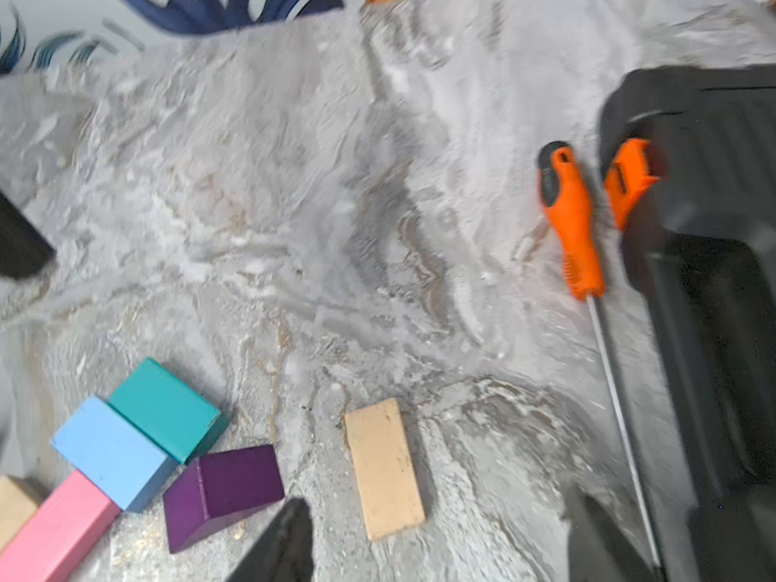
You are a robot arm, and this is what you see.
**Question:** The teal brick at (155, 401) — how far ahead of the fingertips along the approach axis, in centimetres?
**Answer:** 14.4 centimetres.

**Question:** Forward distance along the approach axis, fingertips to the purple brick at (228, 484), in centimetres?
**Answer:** 10.7 centimetres.

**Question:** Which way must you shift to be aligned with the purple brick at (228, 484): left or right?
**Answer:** Left.

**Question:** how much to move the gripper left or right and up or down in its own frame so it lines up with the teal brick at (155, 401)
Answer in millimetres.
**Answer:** Left by 161 millimetres, down by 105 millimetres.

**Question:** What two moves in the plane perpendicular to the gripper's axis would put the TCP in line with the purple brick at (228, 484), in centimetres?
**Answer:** Left by 10.9 centimetres, down by 12.1 centimetres.

